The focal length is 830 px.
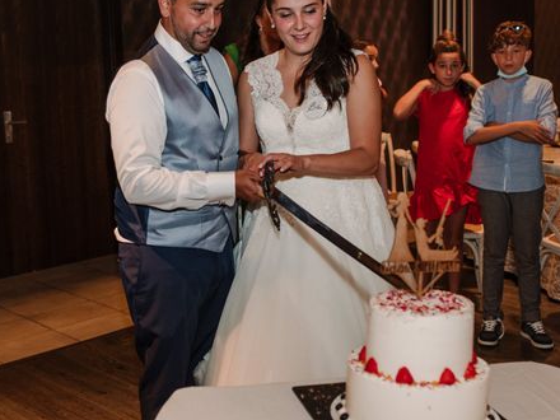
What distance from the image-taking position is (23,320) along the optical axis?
489 cm

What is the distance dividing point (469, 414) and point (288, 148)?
1233 mm

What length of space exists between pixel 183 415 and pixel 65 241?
4.46 m

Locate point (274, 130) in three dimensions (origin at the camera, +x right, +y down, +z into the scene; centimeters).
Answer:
(-2, -25, 265)

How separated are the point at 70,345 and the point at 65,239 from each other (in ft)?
5.68

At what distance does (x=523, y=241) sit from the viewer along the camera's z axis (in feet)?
13.2

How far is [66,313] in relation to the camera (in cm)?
499

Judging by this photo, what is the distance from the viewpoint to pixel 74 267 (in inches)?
237

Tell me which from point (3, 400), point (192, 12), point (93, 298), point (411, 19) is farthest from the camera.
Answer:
point (411, 19)

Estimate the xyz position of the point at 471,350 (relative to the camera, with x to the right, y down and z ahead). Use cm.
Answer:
(38, 28, 165)

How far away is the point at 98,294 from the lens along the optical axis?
534 centimetres

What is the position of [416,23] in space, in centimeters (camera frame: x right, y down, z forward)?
(108, -147, 656)

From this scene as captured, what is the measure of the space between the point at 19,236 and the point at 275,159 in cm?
396

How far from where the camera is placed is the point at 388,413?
5.31ft

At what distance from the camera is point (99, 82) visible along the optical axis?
19.9 feet

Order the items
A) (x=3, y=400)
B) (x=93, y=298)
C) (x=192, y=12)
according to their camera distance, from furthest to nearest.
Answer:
(x=93, y=298), (x=3, y=400), (x=192, y=12)

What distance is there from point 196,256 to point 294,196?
15.4 inches

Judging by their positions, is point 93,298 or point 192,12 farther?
point 93,298

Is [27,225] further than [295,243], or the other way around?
[27,225]

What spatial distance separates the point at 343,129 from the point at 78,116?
3.79 meters

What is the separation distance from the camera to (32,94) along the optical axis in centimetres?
572

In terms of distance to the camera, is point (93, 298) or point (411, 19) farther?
point (411, 19)

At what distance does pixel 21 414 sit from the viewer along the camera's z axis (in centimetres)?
361
